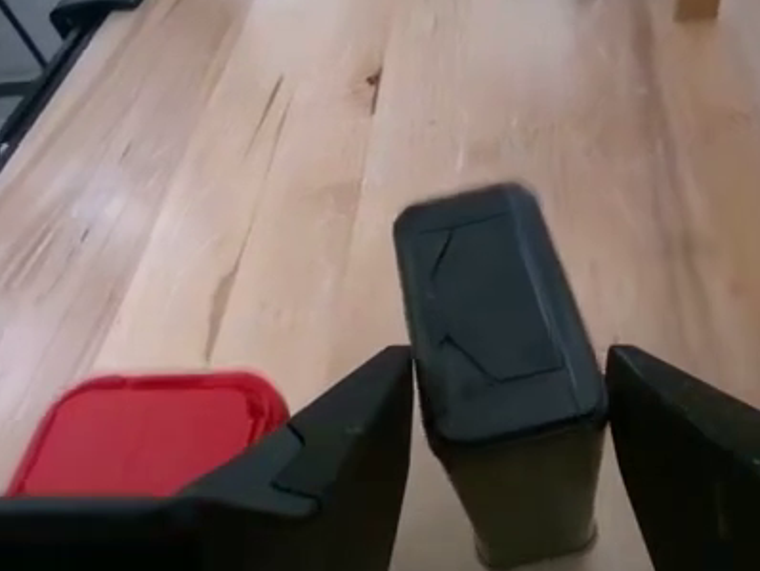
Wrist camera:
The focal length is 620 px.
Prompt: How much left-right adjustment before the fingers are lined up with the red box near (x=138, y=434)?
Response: 67 millimeters to the left.

